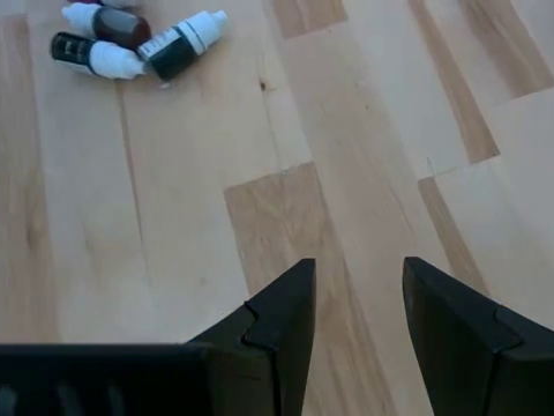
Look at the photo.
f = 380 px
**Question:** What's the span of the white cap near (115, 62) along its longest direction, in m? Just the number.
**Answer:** 0.026

